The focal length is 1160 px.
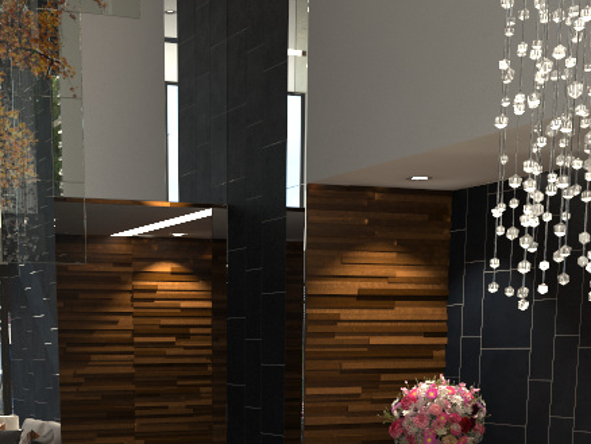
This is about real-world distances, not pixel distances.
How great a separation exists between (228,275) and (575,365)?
323 cm

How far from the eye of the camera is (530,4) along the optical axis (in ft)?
23.4

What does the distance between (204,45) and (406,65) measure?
274 centimetres

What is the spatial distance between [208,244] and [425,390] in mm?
5366

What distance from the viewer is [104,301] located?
507 inches

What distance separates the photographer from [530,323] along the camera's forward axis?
8831 millimetres

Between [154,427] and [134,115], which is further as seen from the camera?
[154,427]

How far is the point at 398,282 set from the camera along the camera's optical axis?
955 cm

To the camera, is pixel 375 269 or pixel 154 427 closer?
pixel 375 269

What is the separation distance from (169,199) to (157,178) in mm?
187

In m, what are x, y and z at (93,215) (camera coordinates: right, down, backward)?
(-1.83, -0.08, -11.04)

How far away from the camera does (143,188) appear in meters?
10.1

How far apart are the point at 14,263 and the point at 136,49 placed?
198 centimetres

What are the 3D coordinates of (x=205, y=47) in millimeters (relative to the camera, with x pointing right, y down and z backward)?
(-754, -1354, -10448)

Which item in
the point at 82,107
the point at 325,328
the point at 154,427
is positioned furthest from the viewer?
the point at 154,427

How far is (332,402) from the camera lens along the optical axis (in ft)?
30.1

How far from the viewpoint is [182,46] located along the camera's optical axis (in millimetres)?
10354

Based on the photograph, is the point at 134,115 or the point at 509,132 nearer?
the point at 509,132

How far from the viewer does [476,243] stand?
9484 mm

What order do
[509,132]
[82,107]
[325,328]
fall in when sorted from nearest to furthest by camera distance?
[509,132] → [325,328] → [82,107]

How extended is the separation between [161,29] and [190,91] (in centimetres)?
51

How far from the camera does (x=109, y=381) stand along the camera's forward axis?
12.8 metres

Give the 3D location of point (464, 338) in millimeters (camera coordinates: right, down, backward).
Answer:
(1335, 892, -9506)
